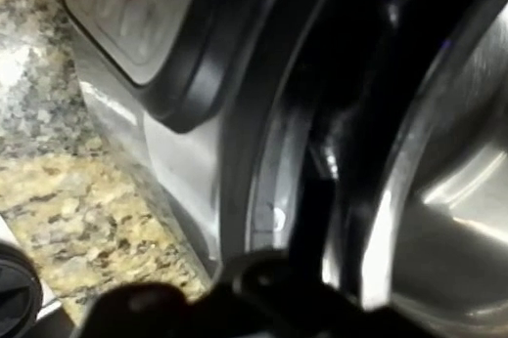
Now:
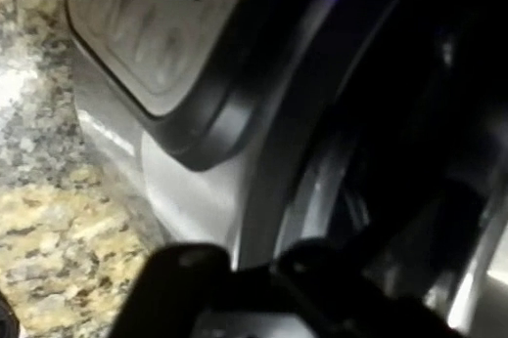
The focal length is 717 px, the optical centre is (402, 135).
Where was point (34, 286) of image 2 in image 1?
[58, 249]
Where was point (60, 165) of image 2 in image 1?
[75, 134]
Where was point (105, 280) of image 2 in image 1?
[123, 242]
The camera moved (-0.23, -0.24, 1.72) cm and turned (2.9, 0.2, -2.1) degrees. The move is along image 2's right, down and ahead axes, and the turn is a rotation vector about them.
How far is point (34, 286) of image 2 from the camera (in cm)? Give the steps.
Match in image 1: (58, 249)
Lens distortion: small
Corrected for the turn = (58, 249) rotated by (-2.9, -0.2, 2.1) degrees = (47, 274)
Parallax in x = 47 - 34 = 13 px
Pixels from centre = 47 - 402 = -355 px
Depth = (focal length * move right - pixels from centre * move ahead) / parallax = (717 * (-0.23) - (-355) * 1.72) / 13 = (-164.91 - (-610.6)) / 13 = 445.69 / 13 = 34.3 cm
